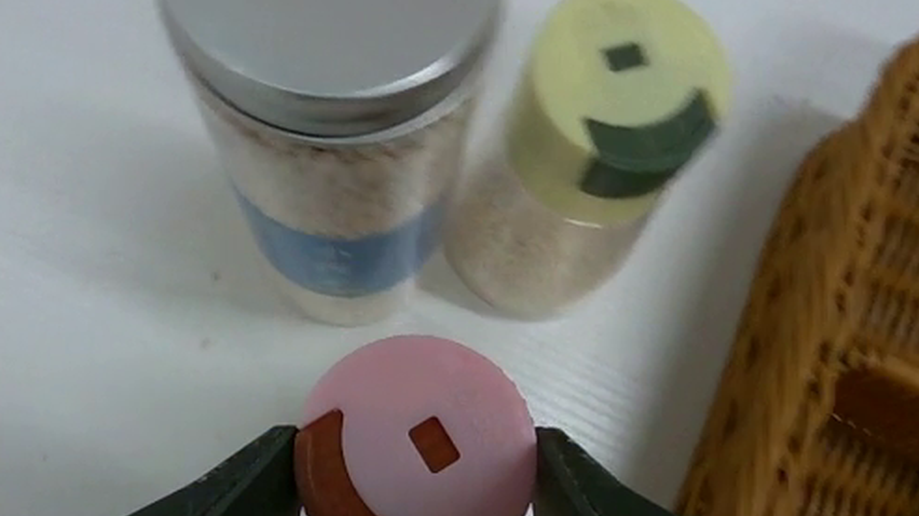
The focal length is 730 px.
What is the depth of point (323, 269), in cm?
18.9
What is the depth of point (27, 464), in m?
0.235
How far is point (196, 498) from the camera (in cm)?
10.3
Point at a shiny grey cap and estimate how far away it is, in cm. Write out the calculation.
Position in the image: (334, 19)
Edges: (166, 21), (496, 21)
Span in the image = 496 - 166 = 330 px
Physical span: about 5.2 cm
Distance = focal length * physical span / span in the image = 730 * 5.2 / 330 = 11.5 cm
